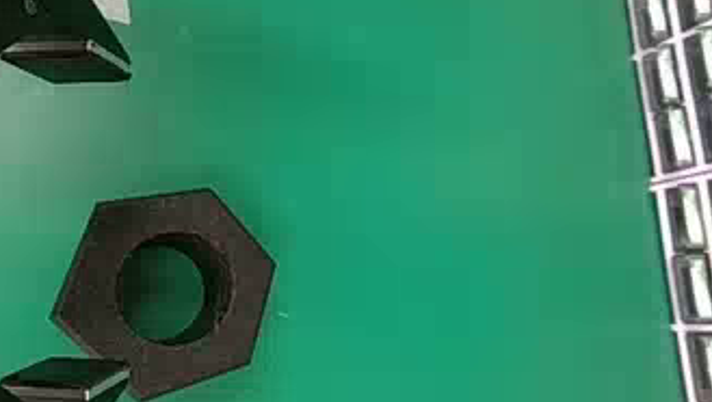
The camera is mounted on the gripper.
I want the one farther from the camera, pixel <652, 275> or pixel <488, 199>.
pixel <652, 275>
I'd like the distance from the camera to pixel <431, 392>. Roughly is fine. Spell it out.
thirteen inches
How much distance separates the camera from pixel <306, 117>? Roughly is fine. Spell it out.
twelve inches
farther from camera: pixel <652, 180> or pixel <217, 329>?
pixel <652, 180>
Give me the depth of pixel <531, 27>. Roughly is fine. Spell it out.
nineteen inches
